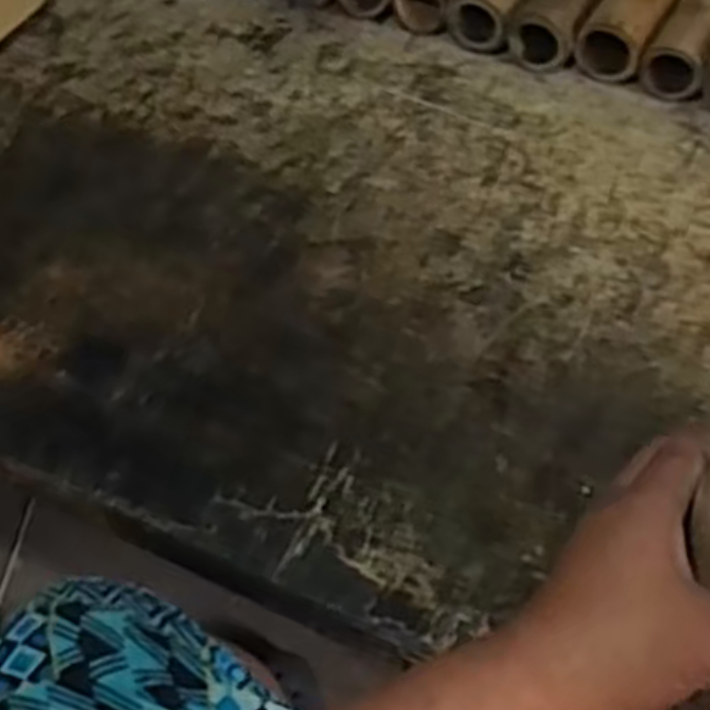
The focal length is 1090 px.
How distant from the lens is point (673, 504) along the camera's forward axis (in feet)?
1.450

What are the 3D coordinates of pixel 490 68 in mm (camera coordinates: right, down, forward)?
(115, -244, 912)

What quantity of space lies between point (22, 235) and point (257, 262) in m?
0.177

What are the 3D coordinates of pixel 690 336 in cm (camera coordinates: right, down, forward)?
(22.2, -1.3, 71.6)

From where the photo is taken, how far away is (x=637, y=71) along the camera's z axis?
34.37 inches

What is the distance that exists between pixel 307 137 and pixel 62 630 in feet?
1.424

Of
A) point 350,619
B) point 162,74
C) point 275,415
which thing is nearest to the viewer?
point 350,619

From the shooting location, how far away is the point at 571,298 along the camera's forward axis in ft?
2.427

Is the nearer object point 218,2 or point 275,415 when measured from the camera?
point 275,415

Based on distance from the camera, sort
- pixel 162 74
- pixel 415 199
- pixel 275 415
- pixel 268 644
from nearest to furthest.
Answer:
pixel 275 415 < pixel 415 199 < pixel 162 74 < pixel 268 644

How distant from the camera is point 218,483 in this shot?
2.186 ft

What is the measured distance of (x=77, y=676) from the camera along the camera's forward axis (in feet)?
1.907

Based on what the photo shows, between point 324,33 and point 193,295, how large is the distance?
323mm

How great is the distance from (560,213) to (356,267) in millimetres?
158

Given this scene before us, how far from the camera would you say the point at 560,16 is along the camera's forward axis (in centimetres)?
87.3

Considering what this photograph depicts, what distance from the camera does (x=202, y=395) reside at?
2.320 ft

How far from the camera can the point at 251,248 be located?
2.585 feet

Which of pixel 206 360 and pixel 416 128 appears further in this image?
pixel 416 128

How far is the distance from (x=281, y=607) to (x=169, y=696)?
0.079 meters

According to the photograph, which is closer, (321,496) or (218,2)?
(321,496)

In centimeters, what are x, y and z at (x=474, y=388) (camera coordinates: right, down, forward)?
(7.7, 2.1, 69.9)

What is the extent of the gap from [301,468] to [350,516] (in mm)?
46

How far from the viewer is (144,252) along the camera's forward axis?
794 millimetres
